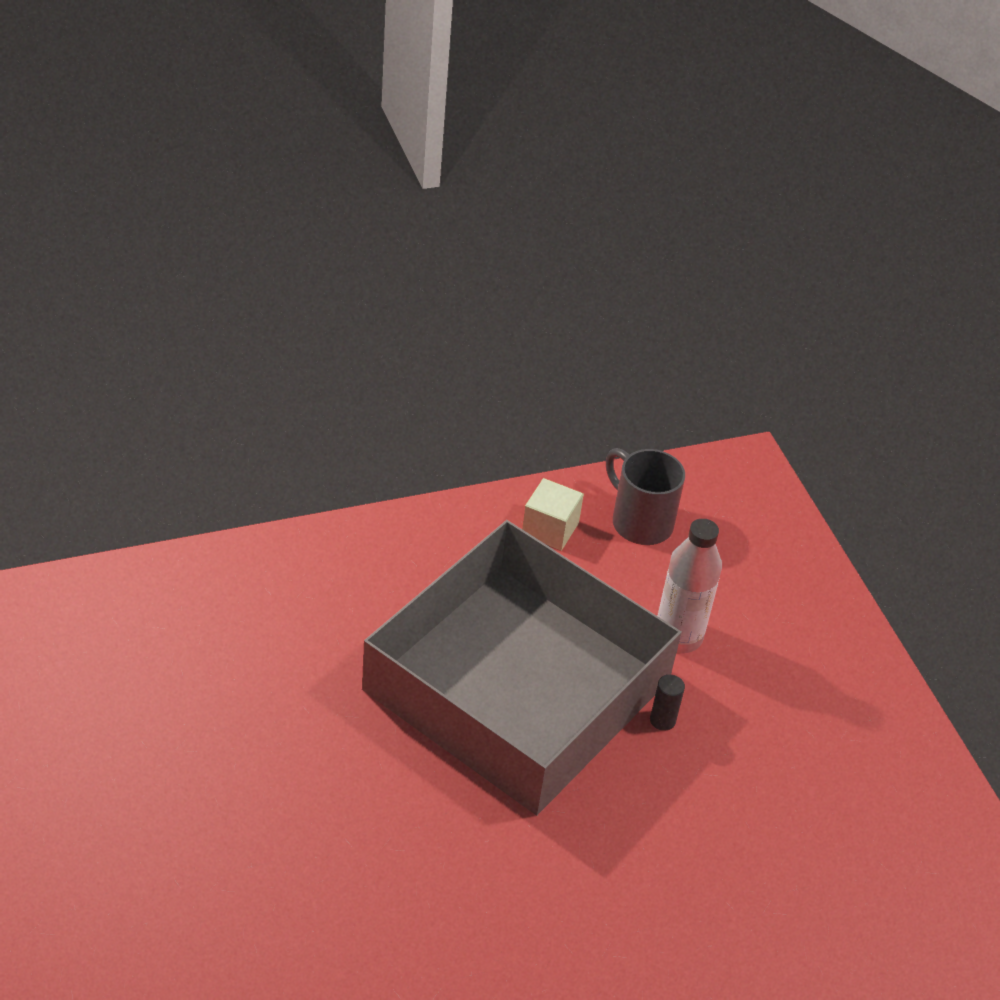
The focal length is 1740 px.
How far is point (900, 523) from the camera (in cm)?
311.5
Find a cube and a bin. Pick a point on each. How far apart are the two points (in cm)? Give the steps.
Cube: at (552, 513), depth ≈ 195.5 cm
Bin: at (519, 664), depth ≈ 186.0 cm
Gap in the image plane ≈ 16.5 cm
Depth gap = 195.5 - 186.0 = 9.5 cm
Distance = √(gap in the image plane² + depth gap²) = √(16.5² + 9.5²) = 19.0 cm
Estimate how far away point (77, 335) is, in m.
3.282
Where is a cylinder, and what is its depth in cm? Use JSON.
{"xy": [667, 702], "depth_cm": 178.4}
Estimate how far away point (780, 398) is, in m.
3.324
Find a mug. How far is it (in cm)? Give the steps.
Position in the image: (646, 494)
Edge pixels: (643, 544), (646, 449)
Apparent size = √((646 - 643)² + (544 - 449)²) = 95 px
True size ≈ 10.9 cm
Distance = focal length · true size / apparent size = 1740 · 10.9 / 95 = 199.6 cm
